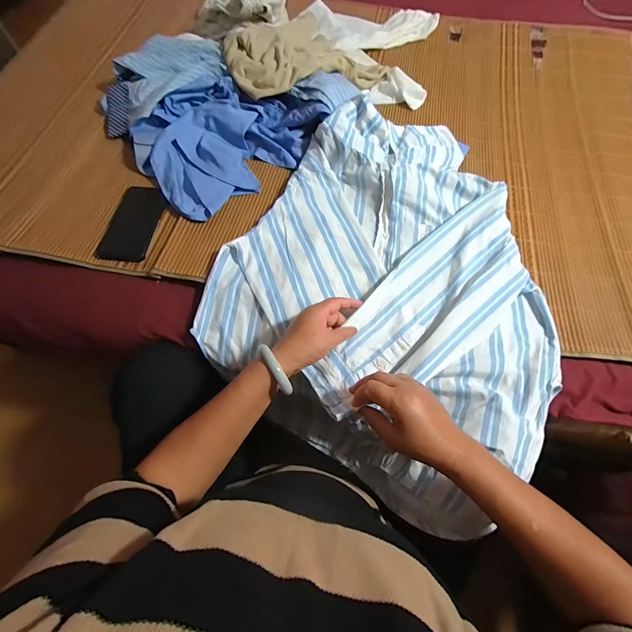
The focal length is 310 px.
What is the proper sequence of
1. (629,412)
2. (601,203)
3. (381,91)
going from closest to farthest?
1. (629,412)
2. (601,203)
3. (381,91)

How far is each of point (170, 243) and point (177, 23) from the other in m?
0.706

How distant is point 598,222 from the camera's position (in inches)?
22.54

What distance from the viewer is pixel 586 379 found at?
1.506ft

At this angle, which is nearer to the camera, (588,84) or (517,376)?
(517,376)

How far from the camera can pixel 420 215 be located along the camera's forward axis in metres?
0.566

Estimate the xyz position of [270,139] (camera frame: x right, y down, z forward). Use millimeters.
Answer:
(-90, -355, 618)

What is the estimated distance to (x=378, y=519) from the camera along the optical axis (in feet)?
1.248

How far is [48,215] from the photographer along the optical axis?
1.904ft

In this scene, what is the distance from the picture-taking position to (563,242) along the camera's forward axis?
563mm

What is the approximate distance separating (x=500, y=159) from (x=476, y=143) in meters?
0.068

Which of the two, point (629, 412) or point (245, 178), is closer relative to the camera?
point (629, 412)

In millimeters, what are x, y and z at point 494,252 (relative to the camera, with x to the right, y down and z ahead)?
(311, -111, 533)

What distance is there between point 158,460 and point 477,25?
4.074 feet

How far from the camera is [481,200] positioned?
576 mm

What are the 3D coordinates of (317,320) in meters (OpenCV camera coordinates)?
(0.003, 0.005, 0.427)

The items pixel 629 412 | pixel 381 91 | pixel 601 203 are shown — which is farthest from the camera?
pixel 381 91

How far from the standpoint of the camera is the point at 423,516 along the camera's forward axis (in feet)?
1.370

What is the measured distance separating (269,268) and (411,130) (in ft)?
1.302

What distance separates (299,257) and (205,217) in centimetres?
19.0

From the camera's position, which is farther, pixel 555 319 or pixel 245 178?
pixel 245 178

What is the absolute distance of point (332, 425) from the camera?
0.596 m

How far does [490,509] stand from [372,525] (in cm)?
13.4
